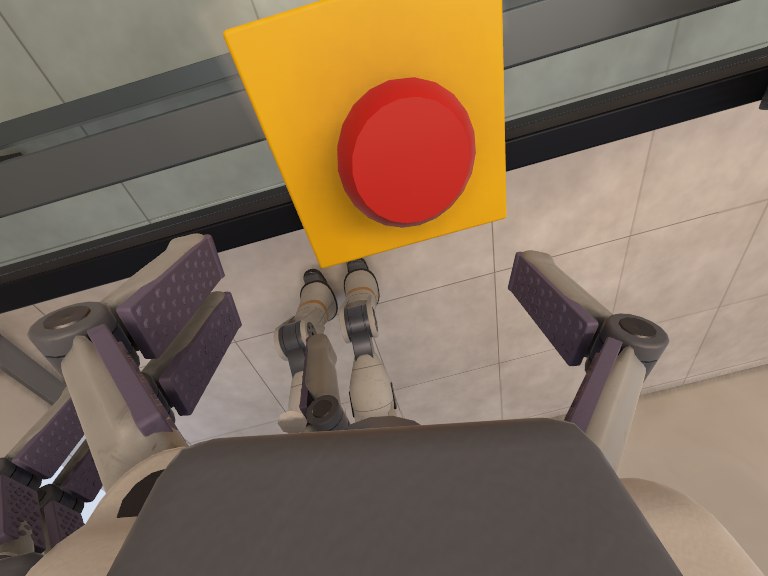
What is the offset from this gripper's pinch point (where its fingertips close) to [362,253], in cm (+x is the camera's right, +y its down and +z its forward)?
(-0.7, -1.5, 4.4)

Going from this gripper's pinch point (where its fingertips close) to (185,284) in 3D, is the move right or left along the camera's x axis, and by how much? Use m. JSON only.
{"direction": "left", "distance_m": 0.060}

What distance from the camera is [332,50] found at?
0.125 metres

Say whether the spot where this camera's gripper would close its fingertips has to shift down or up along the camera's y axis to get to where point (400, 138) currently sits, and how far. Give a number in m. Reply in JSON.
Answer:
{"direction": "up", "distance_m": 0.043}

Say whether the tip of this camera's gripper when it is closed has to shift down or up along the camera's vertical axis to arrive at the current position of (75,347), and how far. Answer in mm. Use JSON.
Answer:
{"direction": "down", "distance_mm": 18}

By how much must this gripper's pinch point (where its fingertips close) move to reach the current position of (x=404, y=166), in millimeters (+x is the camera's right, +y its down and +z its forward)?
(12, -36, -28)

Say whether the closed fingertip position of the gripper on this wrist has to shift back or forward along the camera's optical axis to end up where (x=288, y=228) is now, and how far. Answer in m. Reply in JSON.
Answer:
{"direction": "forward", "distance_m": 0.077}

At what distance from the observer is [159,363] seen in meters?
0.097

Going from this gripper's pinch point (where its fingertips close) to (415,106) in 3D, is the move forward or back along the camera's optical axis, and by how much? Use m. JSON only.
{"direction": "back", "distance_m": 0.038}

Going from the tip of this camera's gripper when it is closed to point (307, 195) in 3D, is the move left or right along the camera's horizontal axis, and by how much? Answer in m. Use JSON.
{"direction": "left", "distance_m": 0.033}

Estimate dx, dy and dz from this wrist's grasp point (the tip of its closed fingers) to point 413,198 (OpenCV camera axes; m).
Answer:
(0.015, -0.027, -0.022)

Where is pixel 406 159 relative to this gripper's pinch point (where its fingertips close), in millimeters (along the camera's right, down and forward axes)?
(12, -38, -30)

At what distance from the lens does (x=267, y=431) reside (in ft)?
5.387

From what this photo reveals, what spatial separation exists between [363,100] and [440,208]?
0.043 m

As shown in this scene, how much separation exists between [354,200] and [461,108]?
0.153 ft

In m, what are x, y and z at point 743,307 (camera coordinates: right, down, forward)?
(1.776, 0.096, 1.537)

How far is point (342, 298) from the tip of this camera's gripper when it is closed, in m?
1.115

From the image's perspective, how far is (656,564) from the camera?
1.6 cm

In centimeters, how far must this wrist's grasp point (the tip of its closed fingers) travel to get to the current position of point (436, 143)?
5.7

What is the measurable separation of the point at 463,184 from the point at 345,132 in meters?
0.044
